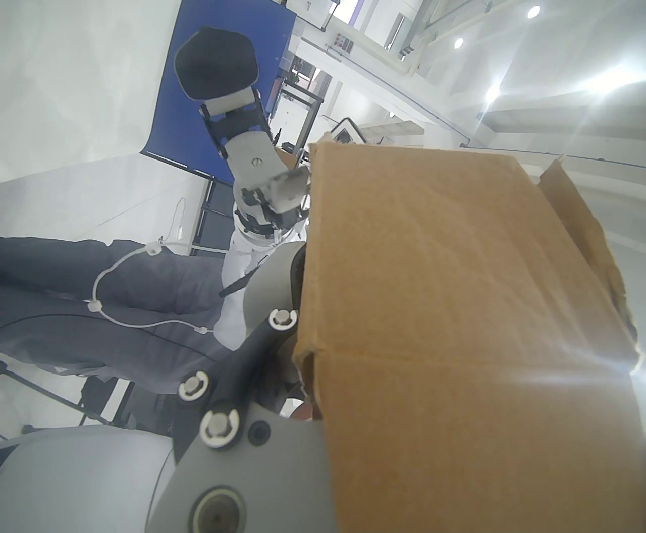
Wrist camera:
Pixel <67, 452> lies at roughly 0.262m from the camera.
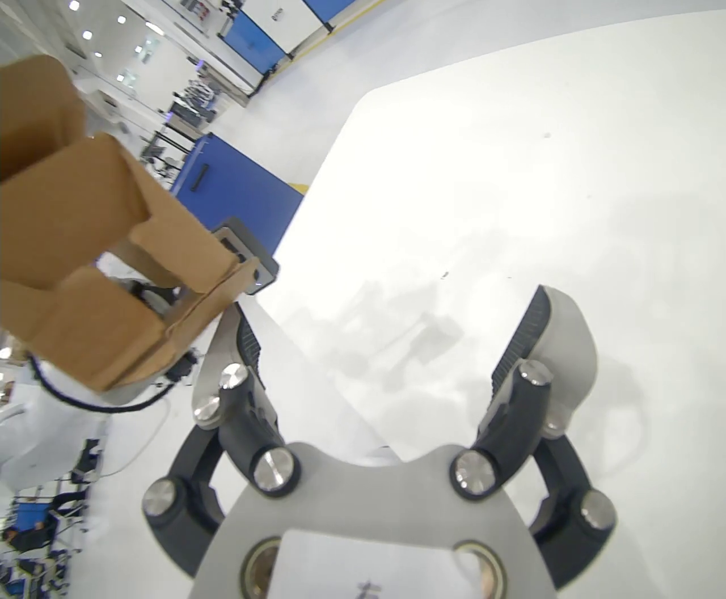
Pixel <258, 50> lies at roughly 4.517m from the camera.
